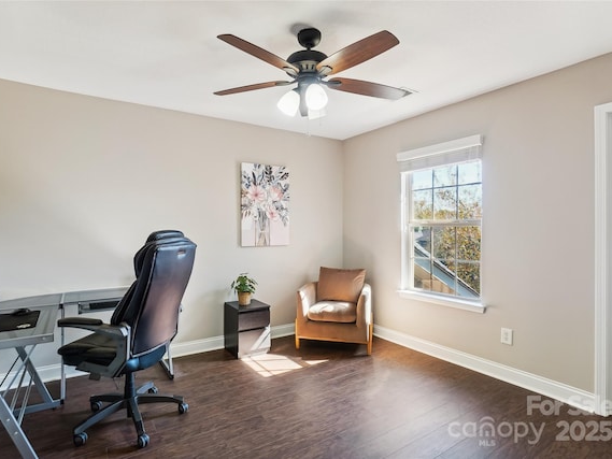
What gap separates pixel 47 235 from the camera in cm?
282

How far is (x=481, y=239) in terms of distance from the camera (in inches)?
125

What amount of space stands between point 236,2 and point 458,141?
234 cm

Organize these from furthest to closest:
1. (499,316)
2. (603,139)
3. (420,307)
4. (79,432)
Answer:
(420,307), (499,316), (603,139), (79,432)

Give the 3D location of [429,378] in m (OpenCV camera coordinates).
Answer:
(1.05, 1.28, 2.98)

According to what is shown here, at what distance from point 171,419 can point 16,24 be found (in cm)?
263

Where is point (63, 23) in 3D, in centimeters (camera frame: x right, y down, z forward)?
(-140, -119, 194)

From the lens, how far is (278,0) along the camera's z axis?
70.2 inches

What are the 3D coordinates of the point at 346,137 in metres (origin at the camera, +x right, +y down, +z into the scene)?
(0.53, -1.21, 4.53)

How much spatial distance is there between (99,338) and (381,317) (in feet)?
9.72

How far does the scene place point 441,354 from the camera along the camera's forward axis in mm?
3445

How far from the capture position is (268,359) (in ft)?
11.1

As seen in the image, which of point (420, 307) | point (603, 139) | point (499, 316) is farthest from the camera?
point (420, 307)

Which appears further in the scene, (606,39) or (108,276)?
(108,276)

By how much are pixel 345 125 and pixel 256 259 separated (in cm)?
186

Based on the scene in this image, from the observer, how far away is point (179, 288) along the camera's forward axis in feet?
7.25

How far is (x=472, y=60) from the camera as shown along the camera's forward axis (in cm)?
248

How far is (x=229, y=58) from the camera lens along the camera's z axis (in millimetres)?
2367

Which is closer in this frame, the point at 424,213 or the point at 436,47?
the point at 436,47

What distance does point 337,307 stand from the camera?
142 inches

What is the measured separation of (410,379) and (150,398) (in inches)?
80.9

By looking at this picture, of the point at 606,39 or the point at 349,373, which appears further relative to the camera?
the point at 349,373

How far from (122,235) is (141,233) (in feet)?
0.55
